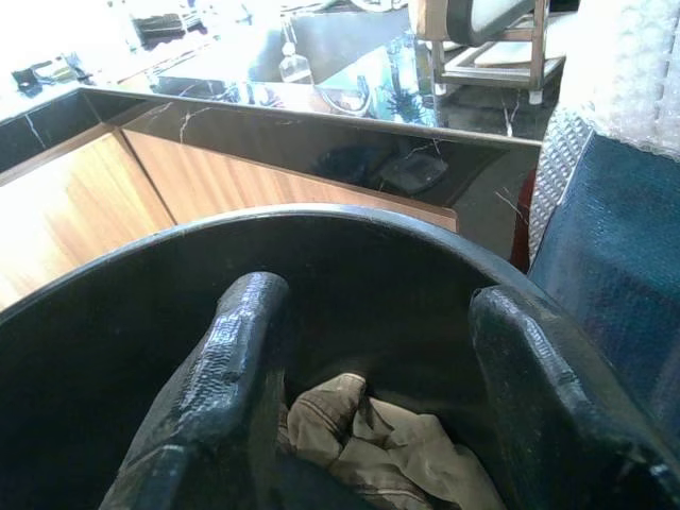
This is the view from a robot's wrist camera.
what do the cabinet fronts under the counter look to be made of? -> They look like wood or a wood-grain laminate.
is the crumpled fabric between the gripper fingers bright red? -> no, it's beige / khaki
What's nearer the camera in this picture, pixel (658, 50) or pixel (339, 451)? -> Pixel (658, 50)
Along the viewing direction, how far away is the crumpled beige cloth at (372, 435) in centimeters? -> 25.9 cm
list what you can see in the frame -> black gripper fingers, round black bin, crumpled fabric, countertop, cabinets, clear bottle, bubble wrap, blue panel
